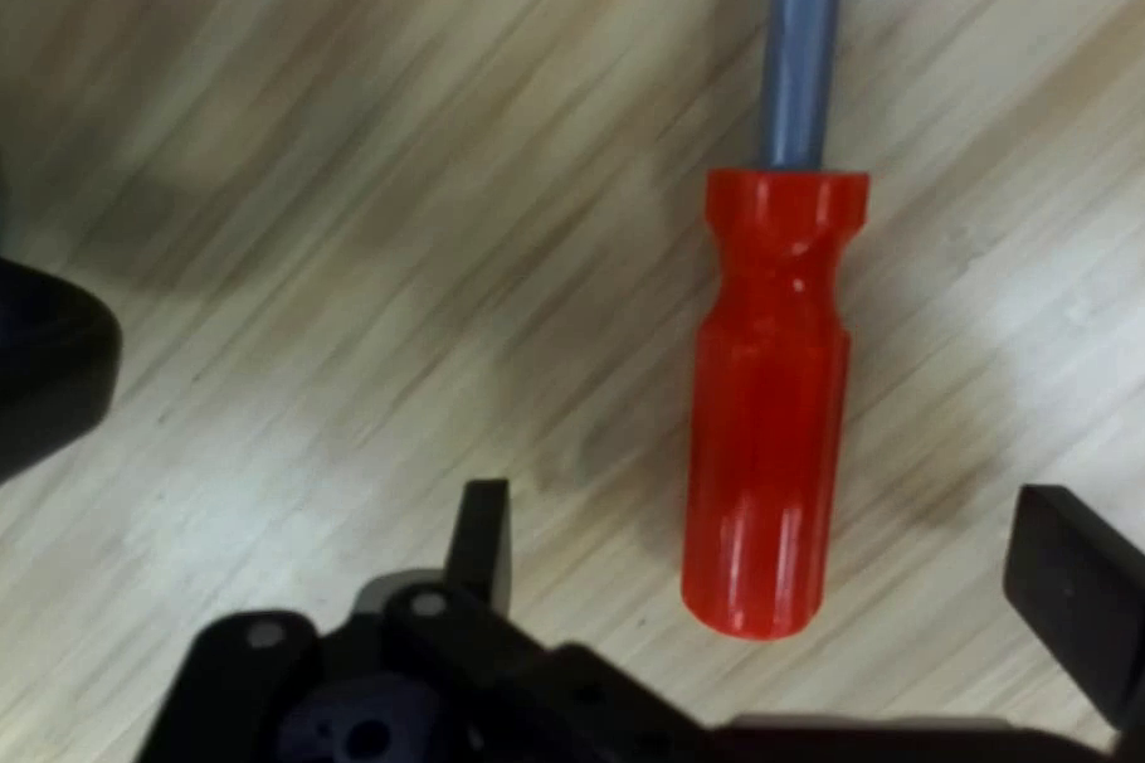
depth to the metal shaft at <787, 129> = 14 cm
the red handle at <787, 217> overall length = 8 cm
range to the red handle at <787, 217> = 14 cm
